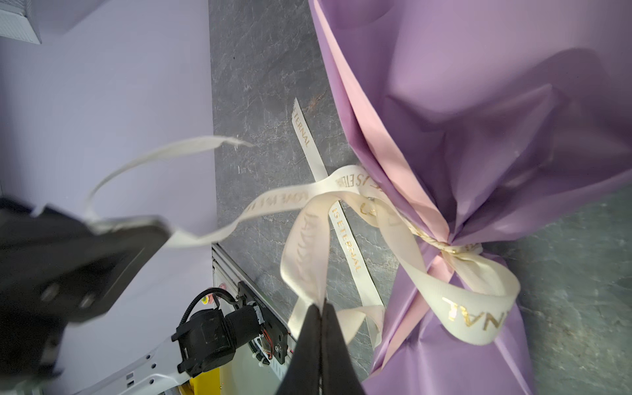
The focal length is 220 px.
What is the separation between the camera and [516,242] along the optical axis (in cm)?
15.5

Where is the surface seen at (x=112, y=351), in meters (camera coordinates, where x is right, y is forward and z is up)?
(-0.536, 0.573, -0.389)

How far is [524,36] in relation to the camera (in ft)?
0.252

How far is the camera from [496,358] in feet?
0.430

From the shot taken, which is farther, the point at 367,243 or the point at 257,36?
the point at 257,36

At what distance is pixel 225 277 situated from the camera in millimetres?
623

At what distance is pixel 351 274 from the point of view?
275 mm

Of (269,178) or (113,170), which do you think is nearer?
(269,178)

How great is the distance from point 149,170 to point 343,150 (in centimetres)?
54.0

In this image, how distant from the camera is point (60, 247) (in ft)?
0.400

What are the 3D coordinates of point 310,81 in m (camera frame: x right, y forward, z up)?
(-0.012, 0.297, 0.136)

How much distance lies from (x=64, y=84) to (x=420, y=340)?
723 mm

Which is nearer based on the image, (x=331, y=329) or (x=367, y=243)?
(x=331, y=329)

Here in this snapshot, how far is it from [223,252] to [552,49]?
0.678m

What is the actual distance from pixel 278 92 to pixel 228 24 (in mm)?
251

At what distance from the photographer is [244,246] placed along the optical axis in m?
0.512

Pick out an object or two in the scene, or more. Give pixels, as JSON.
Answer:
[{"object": "cream printed ribbon", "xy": [308, 239]}]

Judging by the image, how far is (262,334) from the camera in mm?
445
